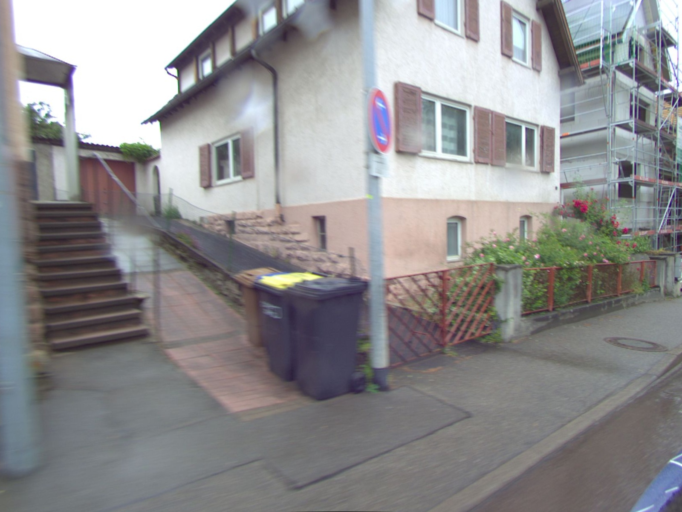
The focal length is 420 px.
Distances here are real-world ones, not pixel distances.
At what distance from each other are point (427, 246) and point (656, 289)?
22.6 ft

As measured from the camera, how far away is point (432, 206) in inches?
347

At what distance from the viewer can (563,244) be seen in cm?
829

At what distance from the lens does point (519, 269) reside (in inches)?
243

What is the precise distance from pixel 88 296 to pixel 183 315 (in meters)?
1.24

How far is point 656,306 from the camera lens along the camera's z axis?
9652 millimetres

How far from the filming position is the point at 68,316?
5.28 metres

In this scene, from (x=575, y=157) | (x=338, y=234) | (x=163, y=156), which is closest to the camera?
(x=338, y=234)

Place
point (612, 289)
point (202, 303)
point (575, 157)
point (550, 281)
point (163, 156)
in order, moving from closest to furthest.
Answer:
point (202, 303), point (550, 281), point (612, 289), point (163, 156), point (575, 157)

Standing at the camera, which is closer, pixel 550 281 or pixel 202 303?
pixel 202 303

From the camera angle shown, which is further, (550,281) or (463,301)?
(550,281)

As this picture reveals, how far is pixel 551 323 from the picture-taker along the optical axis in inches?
274

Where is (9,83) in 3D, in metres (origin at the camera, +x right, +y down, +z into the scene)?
(-1.93, -0.96, 2.46)

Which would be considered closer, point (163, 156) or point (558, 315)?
point (558, 315)

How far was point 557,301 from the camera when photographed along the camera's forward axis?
7.43 meters

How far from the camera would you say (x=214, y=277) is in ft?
24.5

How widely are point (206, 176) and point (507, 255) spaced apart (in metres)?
9.73

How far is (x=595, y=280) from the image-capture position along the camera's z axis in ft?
28.1

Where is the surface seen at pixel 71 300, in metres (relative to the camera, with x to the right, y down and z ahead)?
(-3.48, 0.55, 5.50)

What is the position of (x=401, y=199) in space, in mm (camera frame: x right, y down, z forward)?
(1170, -1068, 8183)

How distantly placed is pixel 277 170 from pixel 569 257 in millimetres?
6379

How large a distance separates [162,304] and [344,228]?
144 inches

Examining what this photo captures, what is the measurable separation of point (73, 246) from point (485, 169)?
8.59 meters
